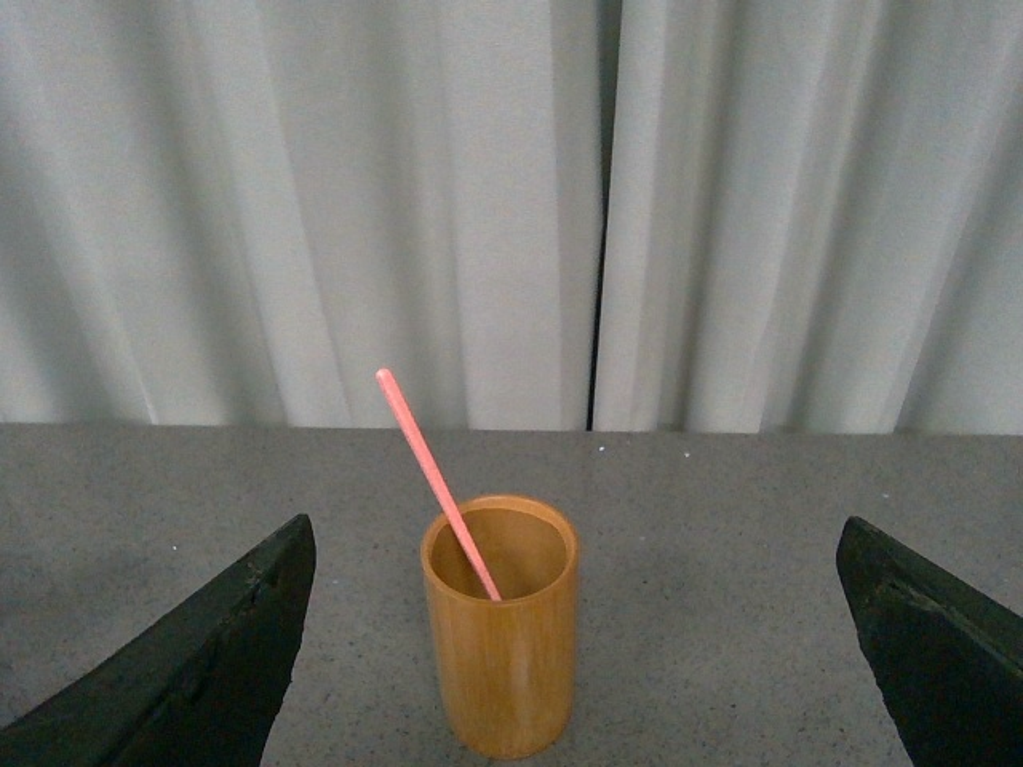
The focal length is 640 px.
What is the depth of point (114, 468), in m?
0.59
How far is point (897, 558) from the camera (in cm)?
8.7
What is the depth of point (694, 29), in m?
0.47
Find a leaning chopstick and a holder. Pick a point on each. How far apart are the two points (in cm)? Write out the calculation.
Leaning chopstick: at (433, 475), depth ≈ 33.1 cm
Holder: at (497, 647), depth ≈ 30.2 cm
Offset in the image plane ≈ 8.6 cm
Depth offset = 33.1 - 30.2 = 2.9 cm
Total distance = √(offset in the image plane² + depth offset²) = √(8.6² + 2.9²) = 9.1 cm
